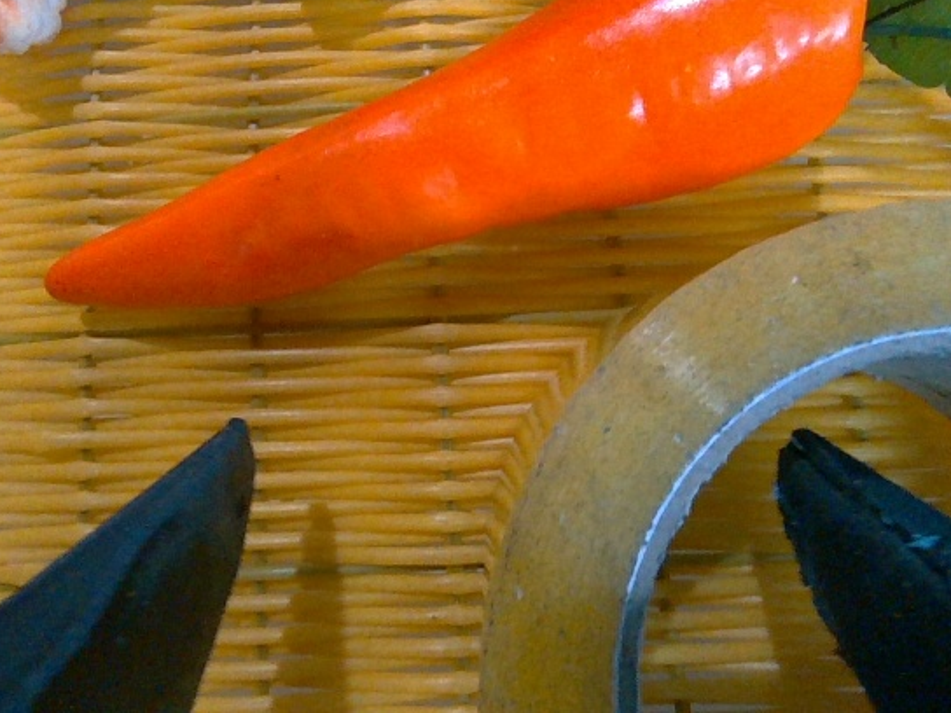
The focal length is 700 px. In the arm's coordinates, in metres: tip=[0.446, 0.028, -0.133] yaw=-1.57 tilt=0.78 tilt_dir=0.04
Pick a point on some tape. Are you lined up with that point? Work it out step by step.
Tape: at (710, 345)
Where the gripper would land, going straight down: (507, 450)
Offset right in the image ≈ 0.021 m
Offset up in the image ≈ 0.010 m
Image right, in the arm's axes = (cos(yaw), sin(yaw)) = (cos(-1.57), sin(-1.57)) = (0.001, -1.000)
Image up, in the arm's axes = (-sin(yaw), cos(yaw)) = (1.000, 0.001)
Move = offset right · image right + offset up · image up = 0.021 · (0.001, -1.000) + 0.010 · (1.000, 0.001) = (0.010, -0.021) m
Goal = tip + move = (0.446, 0.028) + (0.010, -0.021) = (0.456, 0.007) m
Length of the move = √(0.010² + (-0.021)²) = 0.023 m
Lined up (within 0.02 m)? 0.023 ≥ 0.02, so no
